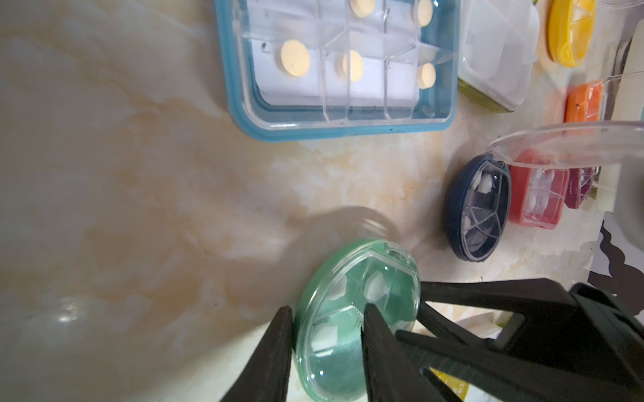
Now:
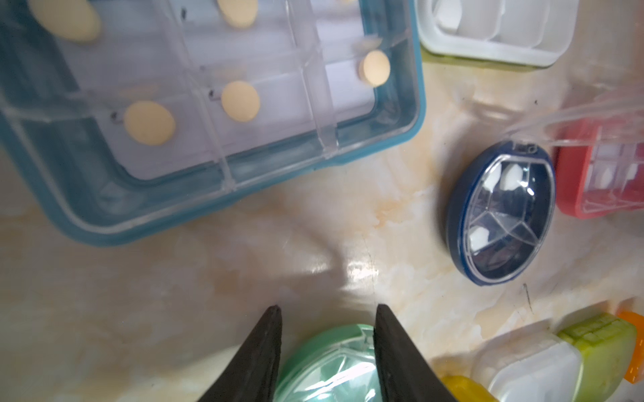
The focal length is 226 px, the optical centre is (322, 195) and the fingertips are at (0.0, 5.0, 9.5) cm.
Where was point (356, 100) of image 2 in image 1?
[408, 95]
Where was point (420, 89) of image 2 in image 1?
[454, 97]
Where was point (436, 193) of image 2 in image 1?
[440, 184]
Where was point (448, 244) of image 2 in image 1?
[447, 223]
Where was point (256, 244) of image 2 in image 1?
[325, 188]
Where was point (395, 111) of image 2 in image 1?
[432, 109]
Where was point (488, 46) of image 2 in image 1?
[486, 83]
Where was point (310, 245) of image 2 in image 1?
[359, 200]
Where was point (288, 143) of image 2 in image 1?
[368, 110]
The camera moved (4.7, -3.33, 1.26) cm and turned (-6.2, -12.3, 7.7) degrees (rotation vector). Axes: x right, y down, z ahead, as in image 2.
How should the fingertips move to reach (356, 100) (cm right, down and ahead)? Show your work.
Match in image 1: (408, 95)
Lens distortion: small
With the camera's turn undone = (408, 95) rotated by (6.2, 12.3, -7.7) degrees = (458, 34)
Shift in x = 458 − 356 = 102 px
Pixels from centre = 458 − 322 = 136 px
Depth = (focal length × move right − pixels from centre × move ahead) / shift = (226 × 4.7 − 136 × 1.26) / 102 = (1062.2 − 171.36) / 102 = 890.84 / 102 = 8.7 cm
Right of the camera ≈ 1.3 cm
Down from the camera ≈ -3.4 cm
From the fingertips = (right, down, depth) − fingertips = (1.3, -3.4, 8.7) − (0.0, 5.0, 9.5) = (1.3, -8.4, -0.8) cm
Would closing now pinch that exact spot? no
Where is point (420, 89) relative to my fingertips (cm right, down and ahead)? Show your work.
Match in image 1: (454, 97)
Lens distortion: small
With the camera's turn undone = (454, 97) rotated by (6.2, 12.3, -7.7) degrees = (521, 21)
Shift in x = 521 − 420 = 101 px
Pixels from centre = 521 − 322 = 199 px
Depth = (focal length × move right − pixels from centre × move ahead) / shift = (226 × 4.7 − 199 × 1.26) / 101 = (1062.2 − 250.74) / 101 = 811.46 / 101 = 8.0 cm
Right of the camera ≈ 3.5 cm
Down from the camera ≈ -3.5 cm
From the fingertips = (right, down, depth) − fingertips = (3.5, -3.5, 8.0) − (0.0, 5.0, 9.5) = (3.5, -8.5, -1.5) cm
Would closing now pinch that exact spot? no
